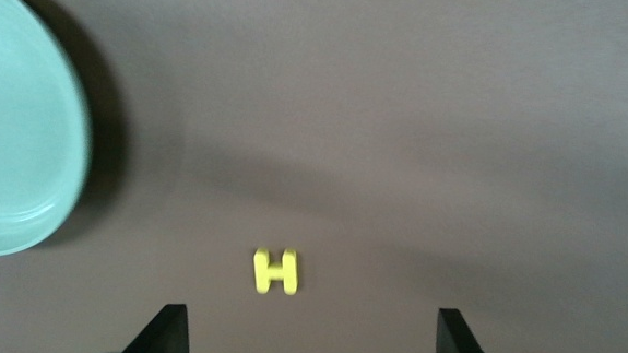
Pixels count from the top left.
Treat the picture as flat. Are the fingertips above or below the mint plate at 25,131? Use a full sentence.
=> In the picture, the fingertips are below the mint plate at 25,131.
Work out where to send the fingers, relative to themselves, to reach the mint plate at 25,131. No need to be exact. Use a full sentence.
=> Your fingertips get to the mint plate at 25,131 if you move the hand 21 centimetres to the left, 8 centimetres up and 13 centimetres forward.
